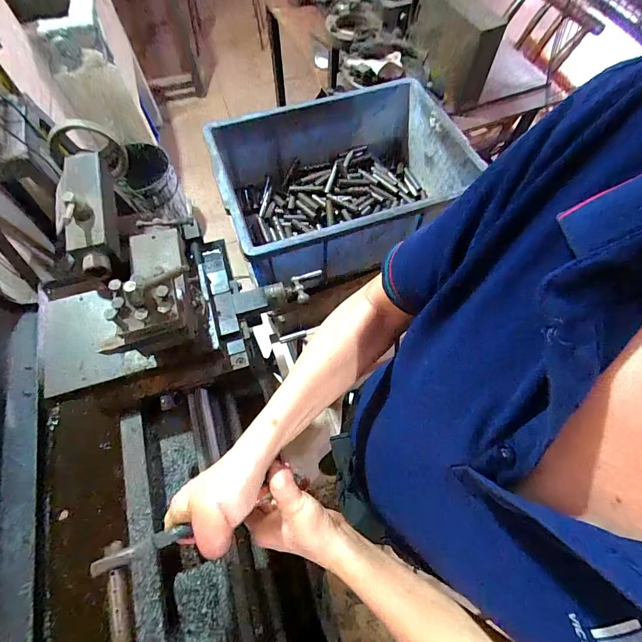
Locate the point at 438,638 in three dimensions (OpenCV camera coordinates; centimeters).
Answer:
(10.1, 27.3, 28.4)

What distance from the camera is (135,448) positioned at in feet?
1.542

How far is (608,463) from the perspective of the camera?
15.7 centimetres

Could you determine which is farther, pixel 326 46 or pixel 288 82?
pixel 288 82

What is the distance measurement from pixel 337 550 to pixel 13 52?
1.761 meters

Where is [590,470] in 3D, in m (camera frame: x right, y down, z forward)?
(0.131, 0.073, 0.164)

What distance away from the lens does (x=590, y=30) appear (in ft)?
4.524

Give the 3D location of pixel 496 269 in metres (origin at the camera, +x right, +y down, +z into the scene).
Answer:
(0.108, -0.031, 0.215)

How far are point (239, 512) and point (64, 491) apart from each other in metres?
0.523

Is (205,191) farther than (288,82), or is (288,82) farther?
(205,191)

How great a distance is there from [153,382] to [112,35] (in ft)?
6.163

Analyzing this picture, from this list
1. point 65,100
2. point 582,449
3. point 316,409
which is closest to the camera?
point 582,449

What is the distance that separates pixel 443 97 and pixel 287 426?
1122mm

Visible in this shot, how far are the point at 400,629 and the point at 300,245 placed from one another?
51.5 centimetres

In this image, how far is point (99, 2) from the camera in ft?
4.996

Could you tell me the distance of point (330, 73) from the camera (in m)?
1.160

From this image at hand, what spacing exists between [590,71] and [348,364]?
1.972m

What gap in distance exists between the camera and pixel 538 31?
1504 millimetres

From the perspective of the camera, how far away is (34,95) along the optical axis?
1336mm

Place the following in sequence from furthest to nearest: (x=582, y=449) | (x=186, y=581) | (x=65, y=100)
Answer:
(x=65, y=100), (x=186, y=581), (x=582, y=449)

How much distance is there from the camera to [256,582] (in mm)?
433

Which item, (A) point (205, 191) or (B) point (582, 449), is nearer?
(B) point (582, 449)

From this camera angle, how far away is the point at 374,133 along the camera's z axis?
2.915ft
